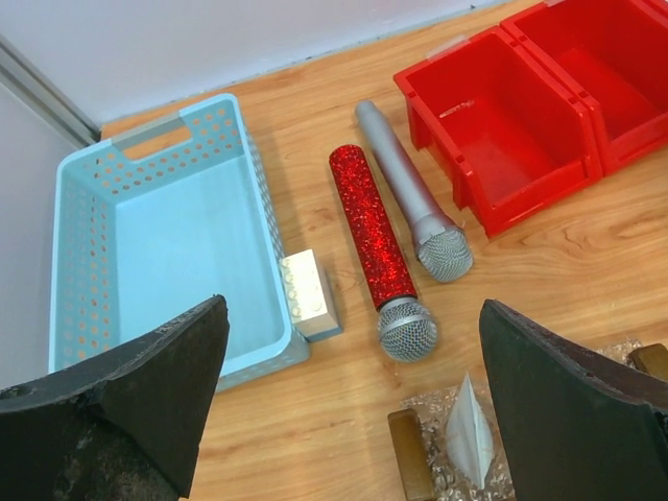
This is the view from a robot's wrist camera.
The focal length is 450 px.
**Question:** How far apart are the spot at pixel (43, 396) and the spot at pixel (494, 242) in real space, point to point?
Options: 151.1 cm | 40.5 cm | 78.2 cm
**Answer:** 40.5 cm

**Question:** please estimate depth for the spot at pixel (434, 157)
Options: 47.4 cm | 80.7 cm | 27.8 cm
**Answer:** 47.4 cm

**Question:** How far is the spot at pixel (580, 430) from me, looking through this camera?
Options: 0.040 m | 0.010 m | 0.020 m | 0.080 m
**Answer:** 0.080 m

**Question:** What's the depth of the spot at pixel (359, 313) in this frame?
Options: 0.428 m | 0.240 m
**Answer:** 0.428 m

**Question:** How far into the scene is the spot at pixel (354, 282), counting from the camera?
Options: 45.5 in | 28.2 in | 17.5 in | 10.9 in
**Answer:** 17.5 in

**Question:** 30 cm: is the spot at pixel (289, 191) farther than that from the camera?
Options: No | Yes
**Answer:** Yes

